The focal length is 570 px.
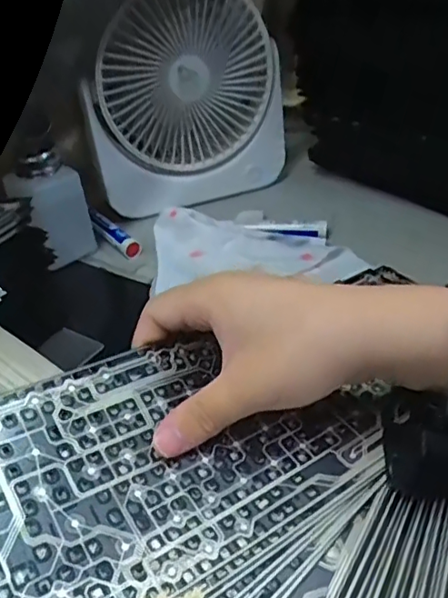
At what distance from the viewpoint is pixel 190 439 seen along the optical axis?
275mm

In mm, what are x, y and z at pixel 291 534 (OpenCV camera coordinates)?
(30, 106, 255)

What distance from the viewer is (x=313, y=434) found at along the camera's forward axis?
299 mm

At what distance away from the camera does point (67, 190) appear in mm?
492

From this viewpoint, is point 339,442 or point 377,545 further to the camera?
point 339,442

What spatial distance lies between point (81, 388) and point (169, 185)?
322 mm

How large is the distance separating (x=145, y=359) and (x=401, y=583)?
0.532 feet

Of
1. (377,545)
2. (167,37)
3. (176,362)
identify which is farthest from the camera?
(167,37)

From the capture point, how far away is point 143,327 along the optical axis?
31.7 centimetres

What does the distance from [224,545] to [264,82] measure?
43.7cm

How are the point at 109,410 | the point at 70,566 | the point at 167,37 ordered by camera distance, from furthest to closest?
the point at 167,37 > the point at 109,410 > the point at 70,566

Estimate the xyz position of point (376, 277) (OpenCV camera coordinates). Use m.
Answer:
(0.109, -0.015, 0.412)

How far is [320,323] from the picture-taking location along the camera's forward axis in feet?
0.862

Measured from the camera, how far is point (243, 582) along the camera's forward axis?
239 mm

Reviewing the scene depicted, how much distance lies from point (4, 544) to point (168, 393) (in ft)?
0.353

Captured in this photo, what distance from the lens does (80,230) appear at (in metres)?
0.507

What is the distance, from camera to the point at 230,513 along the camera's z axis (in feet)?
0.856

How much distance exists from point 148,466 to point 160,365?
59 millimetres

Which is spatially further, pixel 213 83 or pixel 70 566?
pixel 213 83

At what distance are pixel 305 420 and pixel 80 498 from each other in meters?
0.123

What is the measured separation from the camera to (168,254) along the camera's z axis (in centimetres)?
47.4

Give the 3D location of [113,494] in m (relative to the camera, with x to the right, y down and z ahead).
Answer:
(-0.050, 0.089, 0.256)

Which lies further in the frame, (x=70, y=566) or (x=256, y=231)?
(x=256, y=231)
